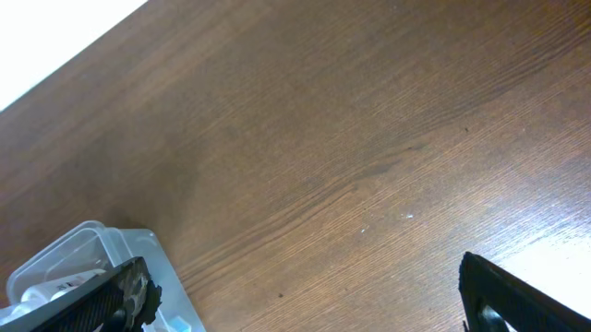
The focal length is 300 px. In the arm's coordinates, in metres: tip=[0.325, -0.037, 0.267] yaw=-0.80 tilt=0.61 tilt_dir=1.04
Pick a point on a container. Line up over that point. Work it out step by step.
Container: pixel (95, 247)
Where the gripper would land: (335, 229)
Offset right in the image ≈ -0.269 m
Offset up in the image ≈ -0.023 m
Image right, in the arm's axes = (cos(yaw), sin(yaw)) = (cos(-0.80), sin(-0.80)) = (0.697, -0.717)
Image up, in the arm's axes = (-sin(yaw), cos(yaw)) = (0.717, 0.697)
Move = offset right × image right + offset up × image up = -0.269 × (0.697, -0.717) + (-0.023) × (0.717, 0.697) = (-0.204, 0.177) m
Target = tip + move = (0.325, -0.037) + (-0.204, 0.177) = (0.121, 0.140) m
Length of the move = √((-0.204)² + 0.177²) = 0.270 m
Lined up before the move (within 0.02 m)? 0.270 ≥ 0.02, so no
